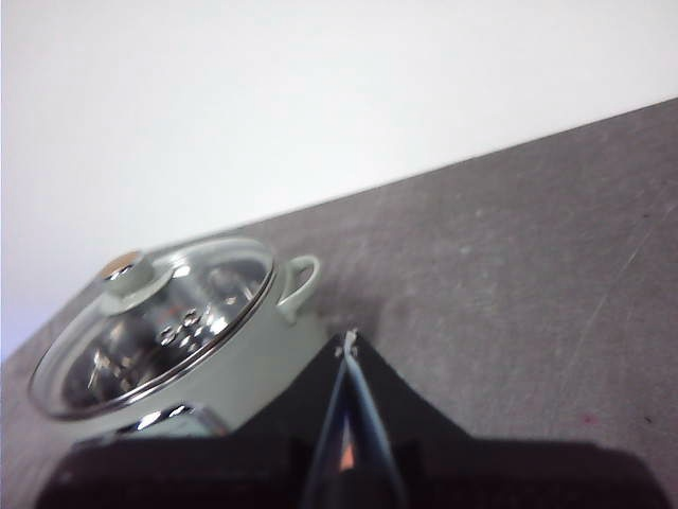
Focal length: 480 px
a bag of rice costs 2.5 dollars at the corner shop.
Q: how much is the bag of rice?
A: 2.5 dollars
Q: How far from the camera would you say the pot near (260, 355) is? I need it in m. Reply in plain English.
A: The pot near (260, 355) has a depth from the camera of 0.375 m.
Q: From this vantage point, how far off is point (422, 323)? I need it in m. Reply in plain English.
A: The image puts point (422, 323) at a depth of 0.492 m.
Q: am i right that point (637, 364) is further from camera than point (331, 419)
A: Yes
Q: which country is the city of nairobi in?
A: nairobi is in kenya.
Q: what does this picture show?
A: it shows a light-coloured pot with a glass lid on a grey surface, seen from just behind a dark gripper.
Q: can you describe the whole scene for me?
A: a pale pot with a clear glass lid sits on a dark grey surface, on the left side of the view. dark gripper fingers poke in from the bottom, and the background behind the surface is plain white. the whole view looks tilted.
